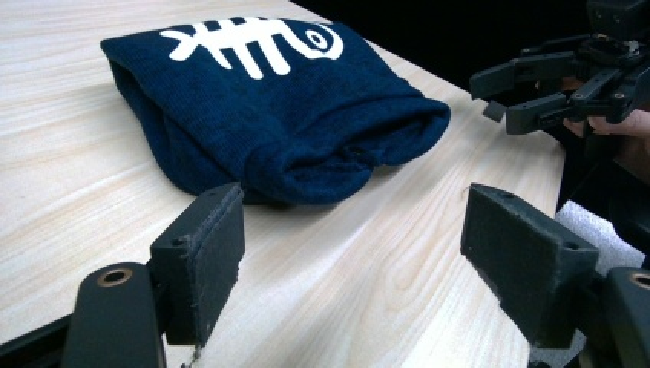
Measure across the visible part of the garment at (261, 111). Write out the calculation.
Real span ≈ 21.0 cm
Edges: (134, 111), (448, 111)
Span in the image = 448 - 134 = 314 px
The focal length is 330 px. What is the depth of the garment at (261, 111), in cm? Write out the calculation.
Distance = focal length * real span / span in the image = 330 * 21.0 / 314 = 22.1 cm
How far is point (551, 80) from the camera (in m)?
0.301
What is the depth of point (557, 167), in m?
0.320
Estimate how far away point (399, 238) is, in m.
0.204
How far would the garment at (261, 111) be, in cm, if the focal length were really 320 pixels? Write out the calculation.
Distance = focal length * real span / span in the image = 320 * 21.0 / 314 = 21.4 cm
